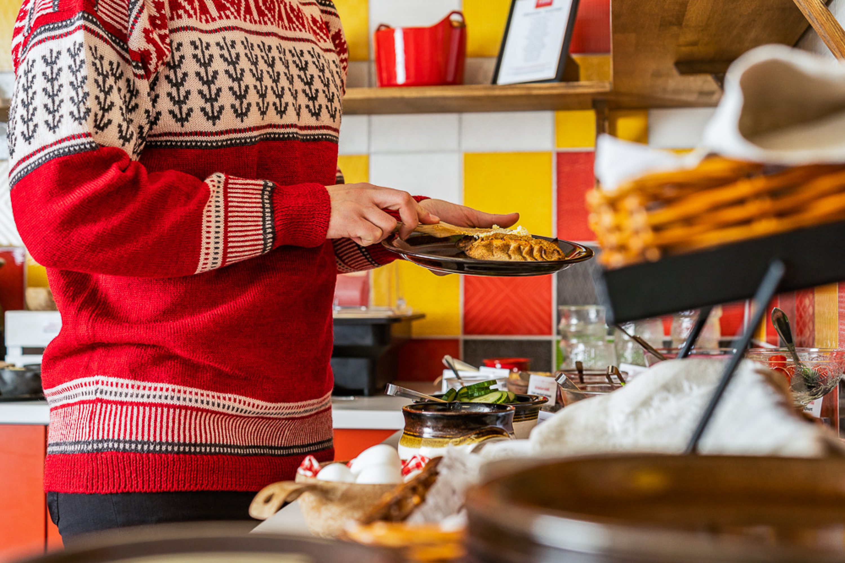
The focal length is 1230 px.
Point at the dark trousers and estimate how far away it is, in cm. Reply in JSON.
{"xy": [142, 510], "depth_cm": 143.7}
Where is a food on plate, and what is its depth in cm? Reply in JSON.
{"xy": [510, 248], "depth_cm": 155.8}
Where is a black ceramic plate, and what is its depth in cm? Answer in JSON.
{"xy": [472, 267], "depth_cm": 142.3}
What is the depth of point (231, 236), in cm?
144.2
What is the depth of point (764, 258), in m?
0.902
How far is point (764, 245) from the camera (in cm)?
89.9
